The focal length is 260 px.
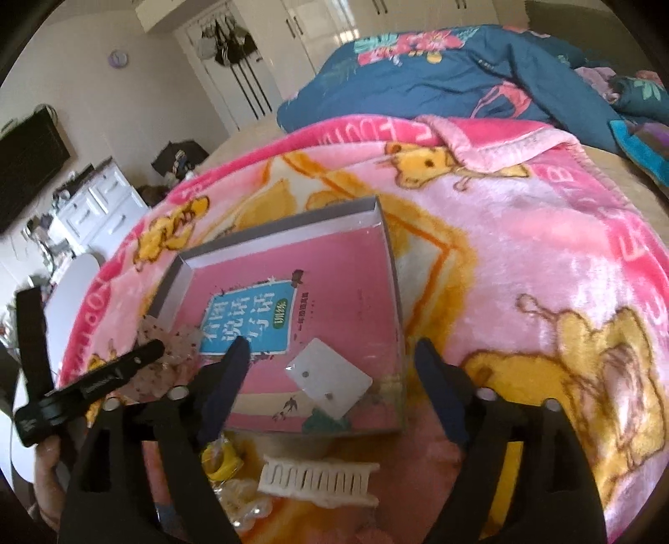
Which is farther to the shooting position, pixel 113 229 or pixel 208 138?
pixel 208 138

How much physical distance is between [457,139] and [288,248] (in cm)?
28.5

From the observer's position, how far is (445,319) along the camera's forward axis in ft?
0.622

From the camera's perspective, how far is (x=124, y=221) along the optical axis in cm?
109.6

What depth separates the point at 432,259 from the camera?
230 millimetres

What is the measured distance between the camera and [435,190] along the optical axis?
288mm

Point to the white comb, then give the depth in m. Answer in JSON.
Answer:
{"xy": [317, 478], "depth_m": 0.113}

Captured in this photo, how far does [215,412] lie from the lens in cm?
7.4

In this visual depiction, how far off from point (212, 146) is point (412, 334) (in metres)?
3.140

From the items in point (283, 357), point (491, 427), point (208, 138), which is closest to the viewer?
point (491, 427)

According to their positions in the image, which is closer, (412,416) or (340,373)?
(412,416)

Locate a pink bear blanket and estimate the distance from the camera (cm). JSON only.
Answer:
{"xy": [543, 260], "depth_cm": 17.7}

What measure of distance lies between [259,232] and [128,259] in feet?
1.326

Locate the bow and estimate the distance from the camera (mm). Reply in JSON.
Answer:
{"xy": [175, 347], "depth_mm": 227}

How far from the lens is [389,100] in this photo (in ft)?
1.188

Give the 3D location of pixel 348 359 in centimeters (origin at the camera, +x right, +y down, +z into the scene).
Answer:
(1.2, 6.6, 19.4)

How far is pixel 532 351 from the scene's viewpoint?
0.141 m

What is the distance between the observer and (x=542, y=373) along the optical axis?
0.414 ft

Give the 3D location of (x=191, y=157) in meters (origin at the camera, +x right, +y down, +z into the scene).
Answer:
(-1.170, -0.975, 1.740)

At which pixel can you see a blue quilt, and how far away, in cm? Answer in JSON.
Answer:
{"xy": [460, 75], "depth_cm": 31.9}

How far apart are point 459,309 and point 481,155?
24.0cm
